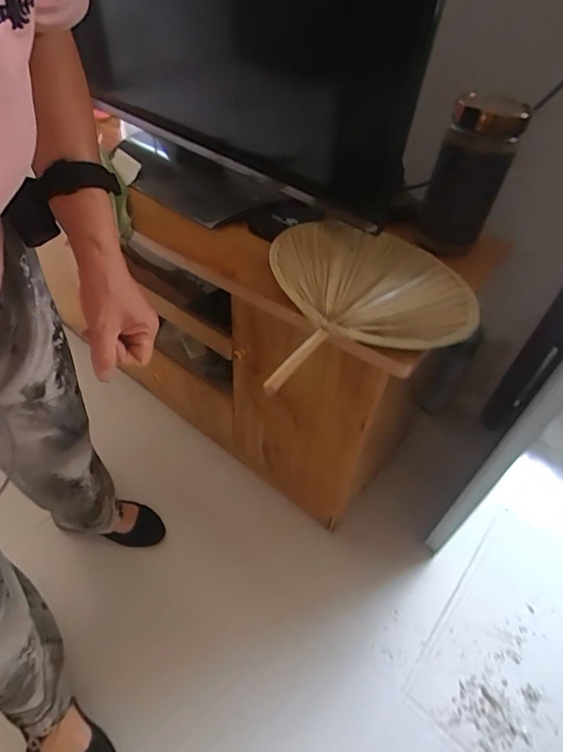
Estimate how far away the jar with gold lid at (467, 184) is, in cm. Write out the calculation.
Edge pixels: (500, 96), (434, 254)
Actual size ≈ 28.1 cm
Size in the image = √((500 − 434)² + (254 − 96)²) = 171 px
Focal length ≈ 440 px
Distance from the camera = focal length × actual size / size in the image = 440 × 28.1 / 171 = 72.3 cm
